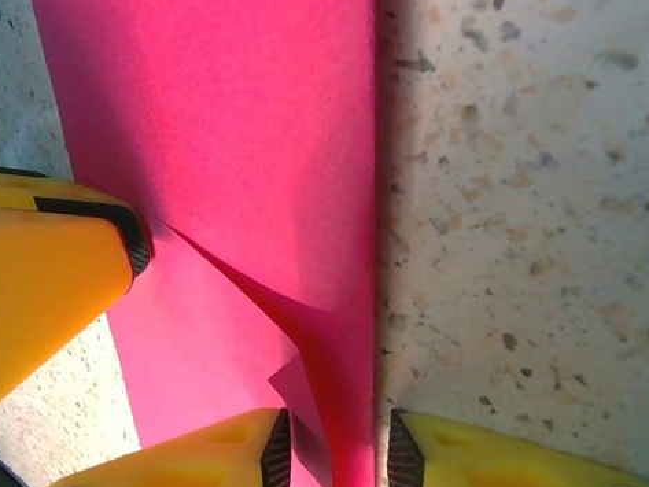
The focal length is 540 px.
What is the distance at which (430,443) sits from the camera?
0.075 metres

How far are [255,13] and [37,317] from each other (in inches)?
2.49

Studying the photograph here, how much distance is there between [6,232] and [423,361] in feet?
0.235

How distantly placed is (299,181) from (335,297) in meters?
0.020

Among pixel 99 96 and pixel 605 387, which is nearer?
pixel 605 387

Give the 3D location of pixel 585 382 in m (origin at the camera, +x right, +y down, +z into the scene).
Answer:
(0.032, 0.017, 0.066)

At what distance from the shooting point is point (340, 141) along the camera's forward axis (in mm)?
76

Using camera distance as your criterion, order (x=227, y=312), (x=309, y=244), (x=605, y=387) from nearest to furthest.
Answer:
(x=605, y=387) < (x=309, y=244) < (x=227, y=312)

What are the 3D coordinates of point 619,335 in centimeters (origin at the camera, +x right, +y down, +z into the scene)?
(3.4, 1.1, 6.1)

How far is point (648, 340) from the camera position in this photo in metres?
0.059

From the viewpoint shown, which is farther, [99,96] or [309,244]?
[99,96]

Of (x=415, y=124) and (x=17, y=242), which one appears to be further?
(x=17, y=242)

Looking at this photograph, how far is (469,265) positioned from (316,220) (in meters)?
0.026

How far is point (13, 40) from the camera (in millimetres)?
132

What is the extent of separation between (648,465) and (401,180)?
47 mm

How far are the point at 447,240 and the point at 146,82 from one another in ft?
0.217

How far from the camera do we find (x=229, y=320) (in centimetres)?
11.3

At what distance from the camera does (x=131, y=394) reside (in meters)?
0.169

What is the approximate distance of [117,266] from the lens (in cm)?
10.5

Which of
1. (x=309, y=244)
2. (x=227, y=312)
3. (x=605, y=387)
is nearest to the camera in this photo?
(x=605, y=387)

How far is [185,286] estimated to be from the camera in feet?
0.396

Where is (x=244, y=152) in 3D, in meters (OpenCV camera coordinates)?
(-0.013, -0.015, 0.091)

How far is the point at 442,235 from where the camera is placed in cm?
7.2
